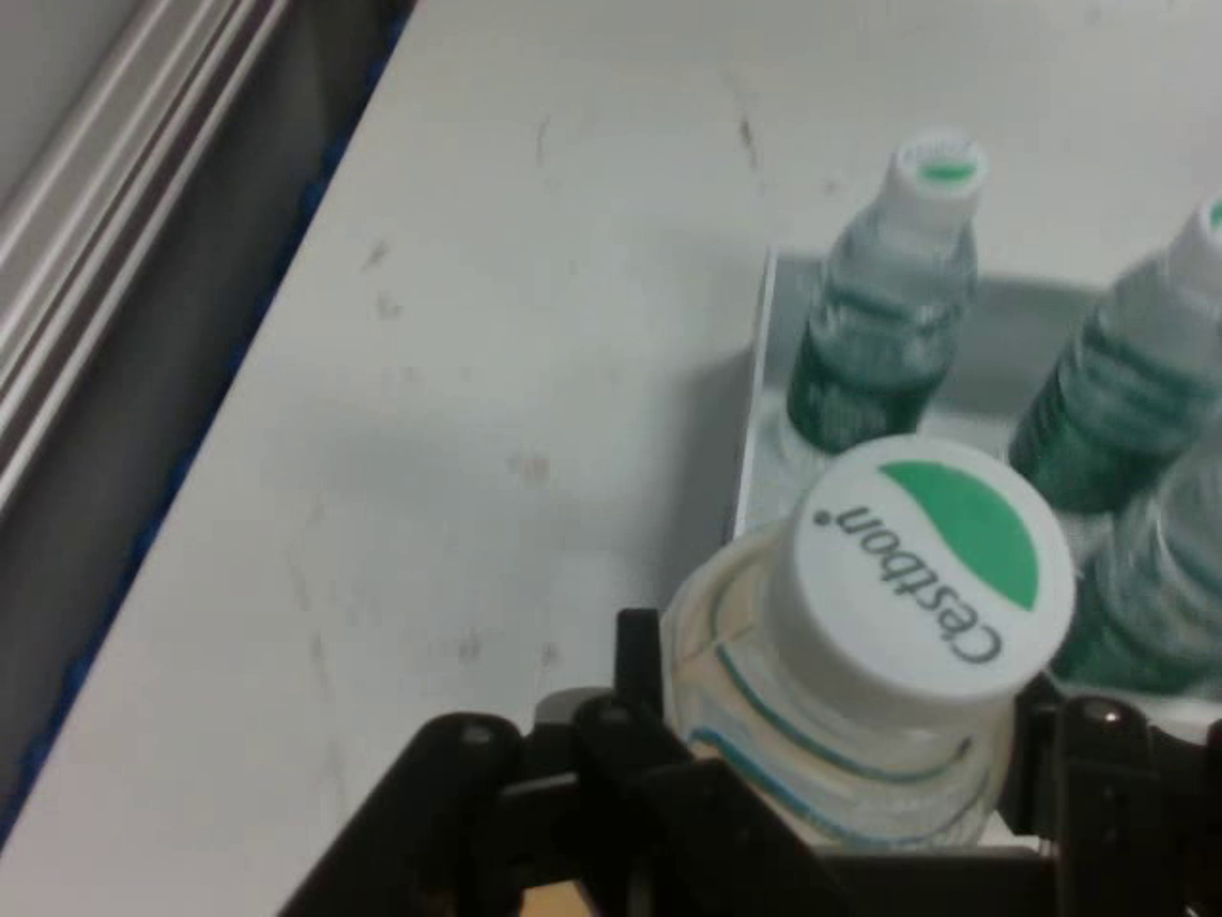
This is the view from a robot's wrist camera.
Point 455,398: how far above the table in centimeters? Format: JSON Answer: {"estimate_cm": 0.0}
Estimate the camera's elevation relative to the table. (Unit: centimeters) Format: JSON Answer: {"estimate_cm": 47.1}
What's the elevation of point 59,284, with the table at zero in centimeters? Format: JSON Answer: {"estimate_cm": 1.6}
